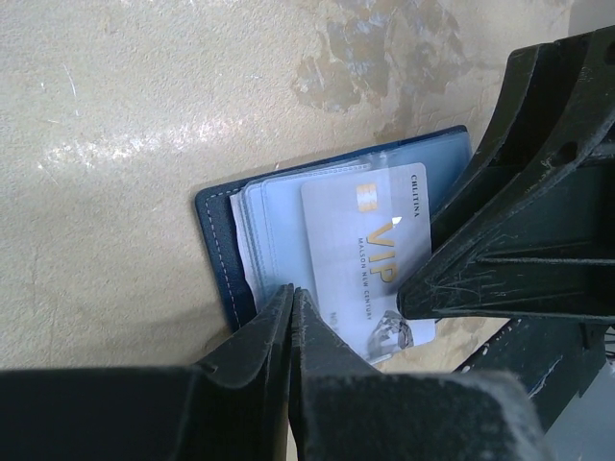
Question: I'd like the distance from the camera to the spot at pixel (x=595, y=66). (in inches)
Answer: 4.8

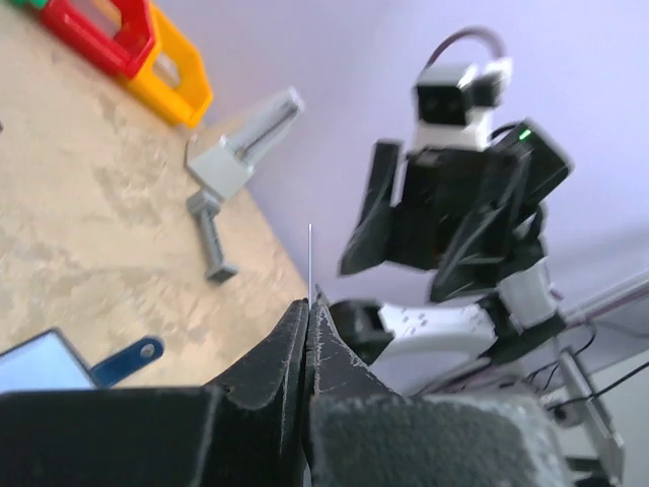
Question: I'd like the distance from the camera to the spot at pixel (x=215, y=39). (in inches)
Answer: 30.4

